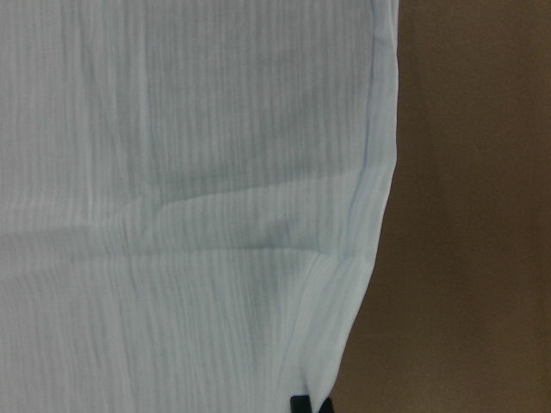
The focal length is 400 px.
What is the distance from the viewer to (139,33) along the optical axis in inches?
8.29

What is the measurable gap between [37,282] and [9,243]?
0.027m

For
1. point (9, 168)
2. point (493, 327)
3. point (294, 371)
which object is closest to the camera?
point (294, 371)

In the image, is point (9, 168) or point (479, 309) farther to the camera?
point (9, 168)

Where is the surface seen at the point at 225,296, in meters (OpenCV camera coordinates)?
(-0.027, 0.049, 0.212)

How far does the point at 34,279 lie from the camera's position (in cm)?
22.3

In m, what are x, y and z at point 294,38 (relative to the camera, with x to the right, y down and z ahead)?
(0.009, -0.085, 0.203)

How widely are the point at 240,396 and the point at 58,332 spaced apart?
0.108 meters

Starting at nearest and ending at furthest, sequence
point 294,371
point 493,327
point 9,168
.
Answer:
point 294,371 < point 493,327 < point 9,168

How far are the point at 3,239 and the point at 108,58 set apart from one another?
11.7 centimetres

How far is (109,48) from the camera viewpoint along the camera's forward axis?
213 millimetres

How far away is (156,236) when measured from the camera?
0.215m

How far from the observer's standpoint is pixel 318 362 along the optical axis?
7.03 inches

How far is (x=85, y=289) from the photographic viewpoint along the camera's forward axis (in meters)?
0.221

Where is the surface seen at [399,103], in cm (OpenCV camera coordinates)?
(6.2, -5.1, 20.0)

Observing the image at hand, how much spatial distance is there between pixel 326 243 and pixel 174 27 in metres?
0.138

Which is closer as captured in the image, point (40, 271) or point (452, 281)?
point (452, 281)

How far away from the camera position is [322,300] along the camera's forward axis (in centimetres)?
20.0

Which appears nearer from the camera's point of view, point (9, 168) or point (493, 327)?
point (493, 327)

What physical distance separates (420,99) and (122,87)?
155 millimetres

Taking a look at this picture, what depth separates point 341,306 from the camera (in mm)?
198

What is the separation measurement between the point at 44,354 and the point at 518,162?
27.4cm

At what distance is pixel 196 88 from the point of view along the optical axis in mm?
209
